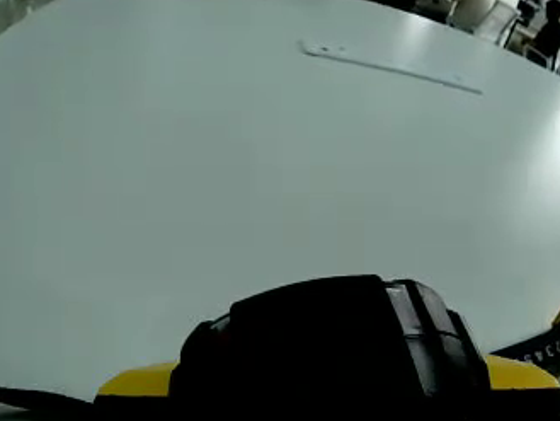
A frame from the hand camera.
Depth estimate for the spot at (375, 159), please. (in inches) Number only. 11.1
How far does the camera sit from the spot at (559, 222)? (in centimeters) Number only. 25.7
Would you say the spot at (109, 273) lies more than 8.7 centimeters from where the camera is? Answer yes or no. yes
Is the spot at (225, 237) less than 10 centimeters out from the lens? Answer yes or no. no
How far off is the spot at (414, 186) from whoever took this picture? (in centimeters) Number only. 26.3
